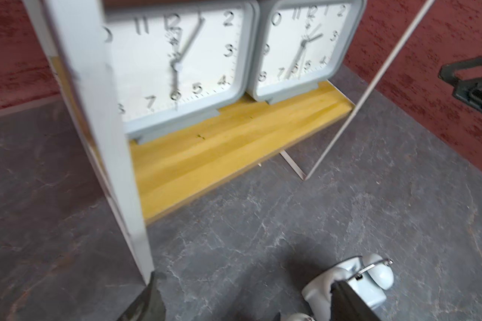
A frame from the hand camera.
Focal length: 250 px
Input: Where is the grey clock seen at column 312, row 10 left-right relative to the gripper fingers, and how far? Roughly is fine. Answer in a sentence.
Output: For the fingers to line up with the grey clock seen at column 312, row 10, the hand should shift 7 cm right.
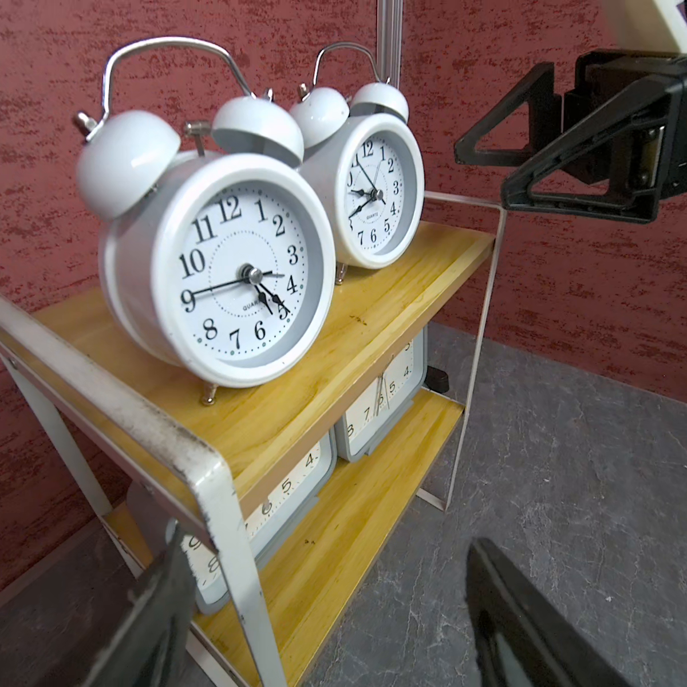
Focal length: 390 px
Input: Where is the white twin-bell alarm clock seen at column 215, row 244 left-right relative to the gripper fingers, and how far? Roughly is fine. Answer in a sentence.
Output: For the fingers to line up with the white twin-bell alarm clock seen at column 215, row 244, the hand should shift 4 cm left.
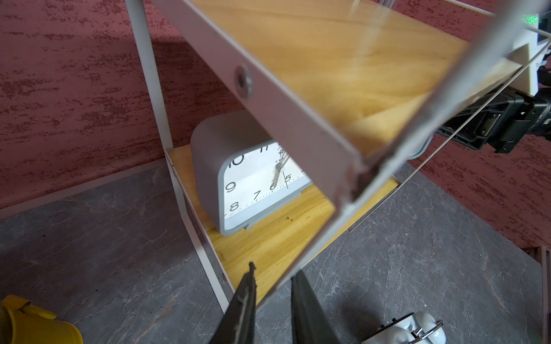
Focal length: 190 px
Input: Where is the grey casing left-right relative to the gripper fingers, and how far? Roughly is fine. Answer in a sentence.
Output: For the fingers to line up with the grey casing, the hand should shift 3 cm left.
